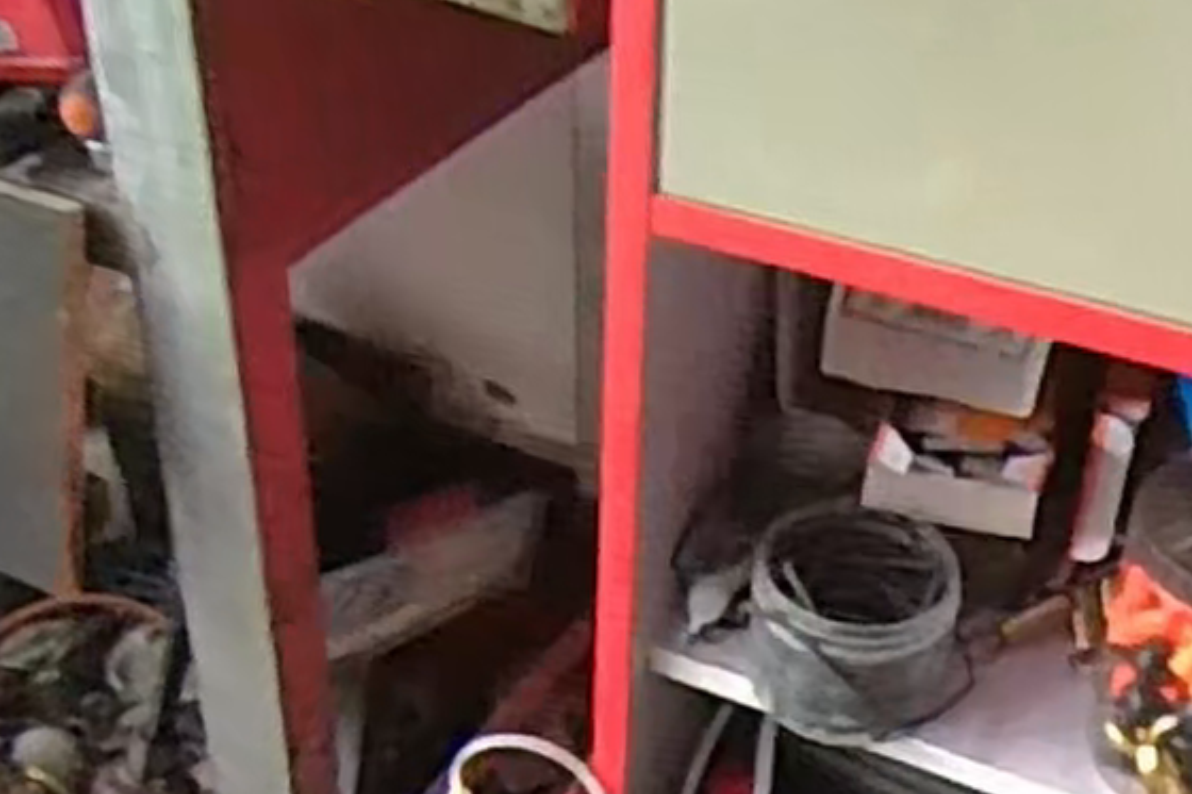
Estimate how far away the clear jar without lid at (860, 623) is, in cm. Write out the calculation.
Opposite edges: (852, 501), (853, 746)
Actual size ≈ 10.1 cm
Size in the image = √((853 − 852)² + (746 − 501)²) = 245 px
Focal length ≈ 1630 px
Distance = focal length × actual size ÷ size in the image = 1630 × 10.1 ÷ 245 = 67.2 cm
